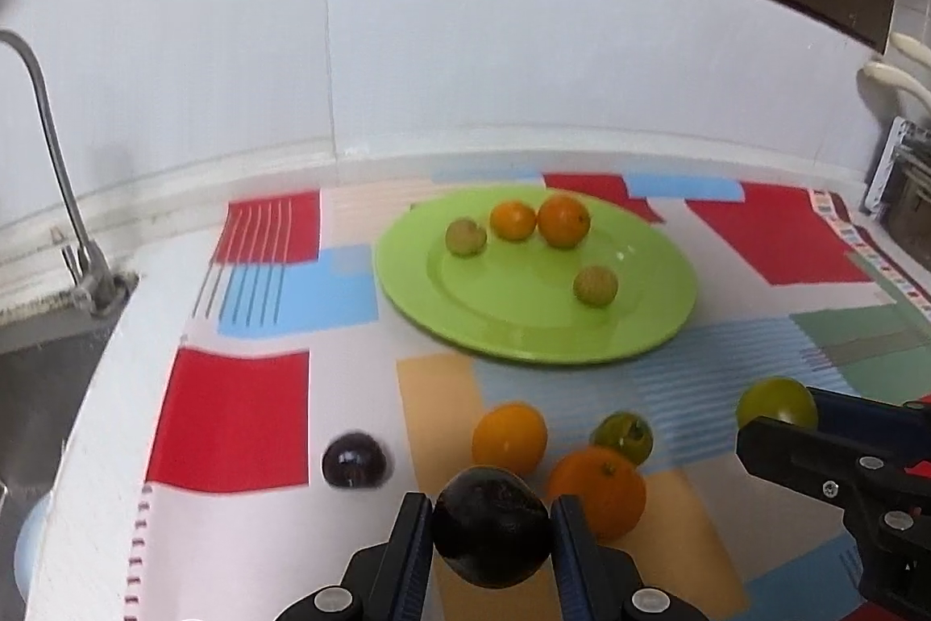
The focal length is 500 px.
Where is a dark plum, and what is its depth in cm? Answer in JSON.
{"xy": [489, 527], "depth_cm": 10.3}
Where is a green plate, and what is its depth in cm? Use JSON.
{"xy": [507, 302], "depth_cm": 30.7}
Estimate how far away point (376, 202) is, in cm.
39.3
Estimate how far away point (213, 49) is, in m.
0.291
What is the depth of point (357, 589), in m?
0.081
